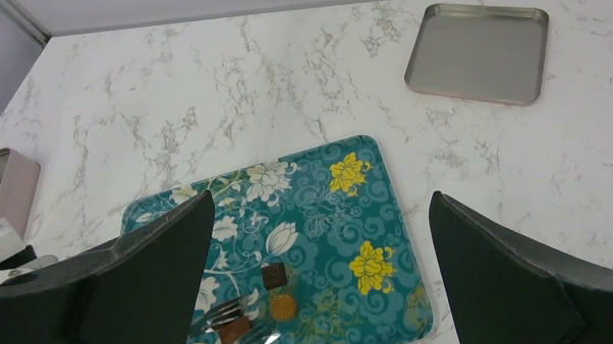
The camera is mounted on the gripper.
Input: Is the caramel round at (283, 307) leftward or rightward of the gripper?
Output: Left
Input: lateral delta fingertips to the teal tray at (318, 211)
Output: Left 0.4 centimetres
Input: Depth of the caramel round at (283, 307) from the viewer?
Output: About 44.4 centimetres
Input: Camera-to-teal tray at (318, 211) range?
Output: About 51.5 centimetres
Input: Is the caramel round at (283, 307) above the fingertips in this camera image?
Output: No
